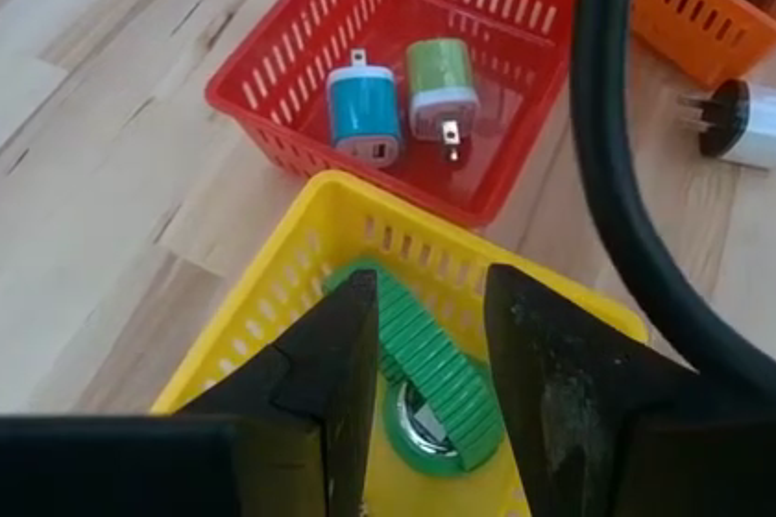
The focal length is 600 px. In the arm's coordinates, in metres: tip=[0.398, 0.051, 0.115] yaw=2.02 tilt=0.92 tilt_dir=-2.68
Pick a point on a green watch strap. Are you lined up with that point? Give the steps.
Green watch strap: pixel (435, 360)
Going straight down, the gripper lands at: (416, 423)
Error right in the picture ≈ 0.005 m
Error up in the picture ≈ 0.013 m
Picture right, in the arm's axes = (cos(yaw), sin(yaw)) = (cos(2.02), sin(2.02)) = (-0.434, 0.901)
Picture up, in the arm's axes = (-sin(yaw), cos(yaw)) = (-0.901, -0.434)
Move = error right * picture right + error up * picture up = 0.005 * (-0.434, 0.901) + 0.013 * (-0.901, -0.434) = (-0.014, -0.001) m
New position = tip + move = (0.398, 0.051) + (-0.014, -0.001) = (0.384, 0.050) m
Length of the move = sqrt((-0.014)^2 + (-0.001)^2) = 0.014 m
Lined up (within 0.02 m)? 0.014 < 0.02, so yes
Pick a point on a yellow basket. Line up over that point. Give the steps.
Yellow basket: pixel (326, 229)
Going straight down, the gripper lands at: (416, 423)
Error right in the picture ≈ -0.030 m
Error up in the picture ≈ 0.057 m
Picture right, in the arm's axes = (cos(yaw), sin(yaw)) = (cos(2.02), sin(2.02)) = (-0.434, 0.901)
Picture up, in the arm's axes = (-sin(yaw), cos(yaw)) = (-0.901, -0.434)
Move = error right * picture right + error up * picture up = -0.030 * (-0.434, 0.901) + 0.057 * (-0.901, -0.434) = (-0.038, -0.052) m
New position = tip + move = (0.398, 0.051) + (-0.038, -0.052) = (0.360, -0.001) m
Length of the move = sqrt((-0.038)^2 + (-0.052)^2) = 0.064 m
Already lined up (within 0.02 m)? 0.064 >= 0.02, so no
